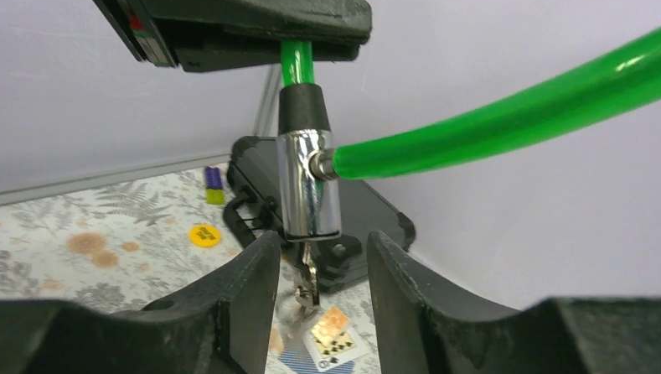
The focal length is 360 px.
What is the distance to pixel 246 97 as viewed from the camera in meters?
0.869

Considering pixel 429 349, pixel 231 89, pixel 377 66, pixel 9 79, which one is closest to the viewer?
pixel 429 349

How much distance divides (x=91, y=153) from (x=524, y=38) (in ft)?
2.533

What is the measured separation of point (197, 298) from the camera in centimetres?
7.9

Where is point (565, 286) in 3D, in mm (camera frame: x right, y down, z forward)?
(392, 166, 605)

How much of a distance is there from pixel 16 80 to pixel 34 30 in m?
0.080

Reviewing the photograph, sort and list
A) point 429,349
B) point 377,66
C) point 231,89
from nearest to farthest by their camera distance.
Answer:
1. point 429,349
2. point 377,66
3. point 231,89

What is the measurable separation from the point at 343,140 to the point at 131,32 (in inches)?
27.15

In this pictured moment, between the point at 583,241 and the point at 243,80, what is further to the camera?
the point at 243,80

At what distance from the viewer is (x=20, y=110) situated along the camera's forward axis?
21.45 inches

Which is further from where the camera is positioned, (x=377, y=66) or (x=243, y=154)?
(x=377, y=66)

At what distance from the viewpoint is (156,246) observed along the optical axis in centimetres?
52.9

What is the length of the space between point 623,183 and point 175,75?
2.557ft

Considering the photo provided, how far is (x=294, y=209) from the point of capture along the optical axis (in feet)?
0.429

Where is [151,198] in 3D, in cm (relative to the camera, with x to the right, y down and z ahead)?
(-30.8, 1.9, 61.4)

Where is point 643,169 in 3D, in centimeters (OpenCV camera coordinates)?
(44.0, -2.4, 51.2)

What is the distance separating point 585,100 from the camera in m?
0.065

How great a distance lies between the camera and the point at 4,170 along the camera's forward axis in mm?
572

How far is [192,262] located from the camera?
52.8 centimetres

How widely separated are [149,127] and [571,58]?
747 millimetres

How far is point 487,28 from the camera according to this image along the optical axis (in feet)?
1.952

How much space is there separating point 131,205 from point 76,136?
0.178 metres
